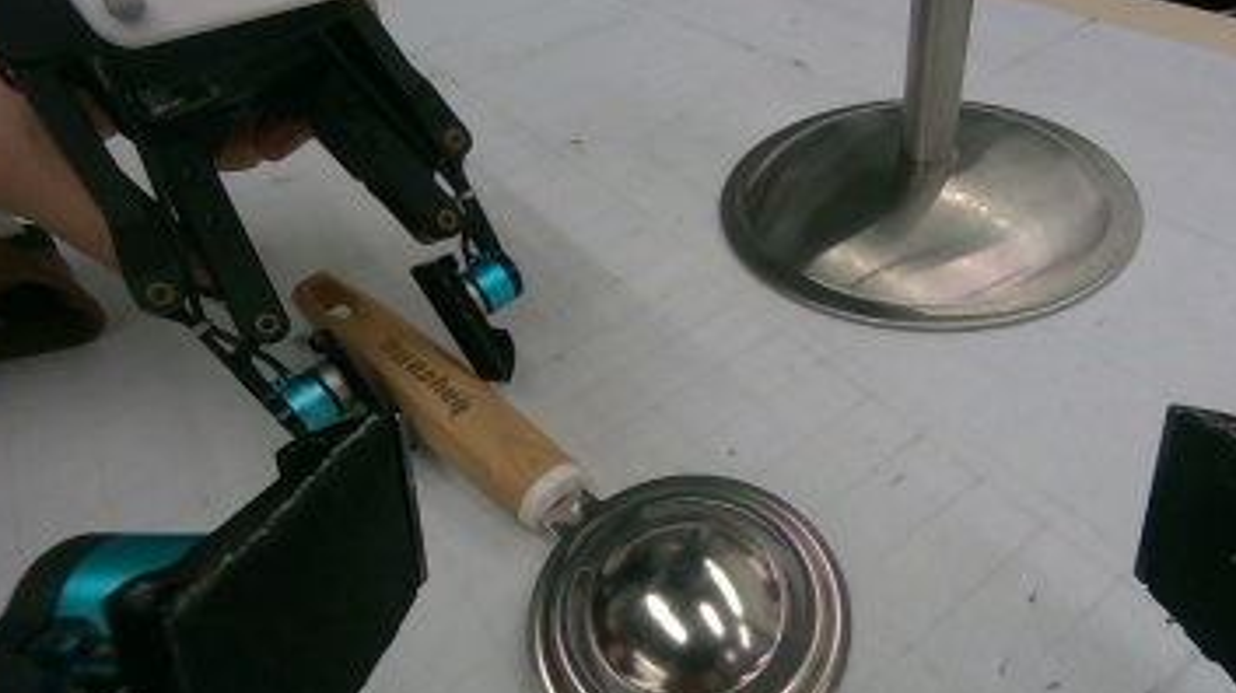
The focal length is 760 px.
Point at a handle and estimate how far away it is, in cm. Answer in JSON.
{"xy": [470, 428], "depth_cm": 19.6}
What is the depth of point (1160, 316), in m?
0.225
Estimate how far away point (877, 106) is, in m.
0.326
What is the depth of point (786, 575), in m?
0.174
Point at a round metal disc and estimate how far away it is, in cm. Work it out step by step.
Location: (971, 239)
Edges: (723, 215), (1139, 215)
Size in the image = 1139 - 723 = 416 px
True size ≈ 14.2 cm
Distance from the camera = focal length · true size / size in the image = 760 · 14.2 / 416 = 25.9 cm
